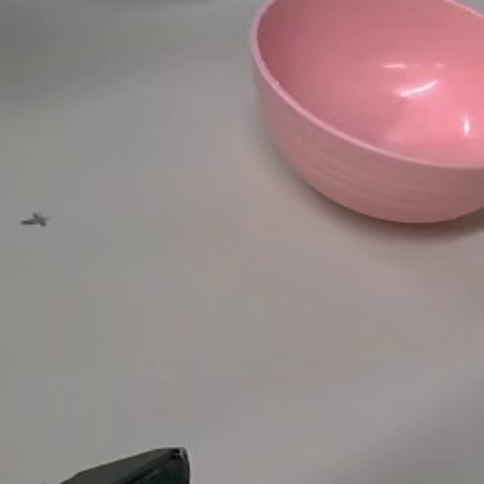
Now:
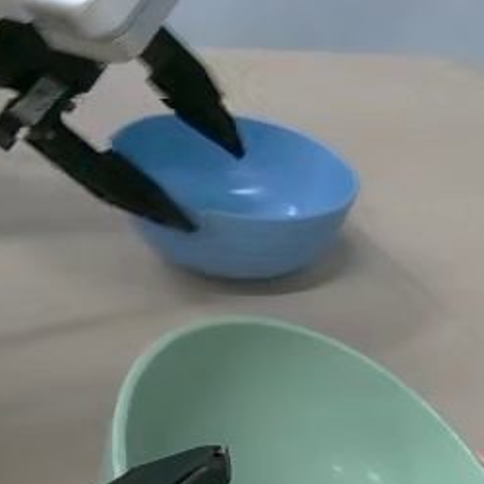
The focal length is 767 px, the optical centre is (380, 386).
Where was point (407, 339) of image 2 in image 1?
out of view
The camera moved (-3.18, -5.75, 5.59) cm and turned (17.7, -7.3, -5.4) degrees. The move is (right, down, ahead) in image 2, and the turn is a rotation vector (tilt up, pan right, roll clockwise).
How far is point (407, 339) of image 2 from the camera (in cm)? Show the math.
In image 1: out of view, so can't triangulate
Estimated depth ≈ 41.7 cm
